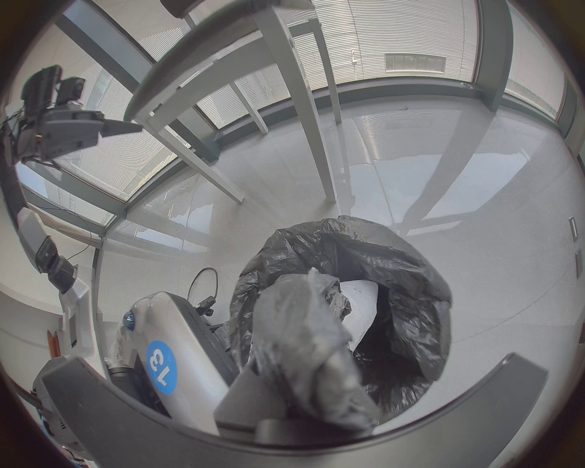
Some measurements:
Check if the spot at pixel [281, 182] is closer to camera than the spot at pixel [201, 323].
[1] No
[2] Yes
1
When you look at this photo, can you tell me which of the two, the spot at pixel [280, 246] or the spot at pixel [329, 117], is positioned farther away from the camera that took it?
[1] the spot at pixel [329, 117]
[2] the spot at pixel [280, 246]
1
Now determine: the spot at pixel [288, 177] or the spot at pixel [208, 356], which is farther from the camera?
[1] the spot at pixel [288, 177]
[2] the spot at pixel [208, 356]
1
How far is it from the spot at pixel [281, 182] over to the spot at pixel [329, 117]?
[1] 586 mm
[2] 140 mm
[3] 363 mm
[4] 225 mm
3
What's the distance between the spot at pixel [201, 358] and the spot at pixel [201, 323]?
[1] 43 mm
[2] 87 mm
2
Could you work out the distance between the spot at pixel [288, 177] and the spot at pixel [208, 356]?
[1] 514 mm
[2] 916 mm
1
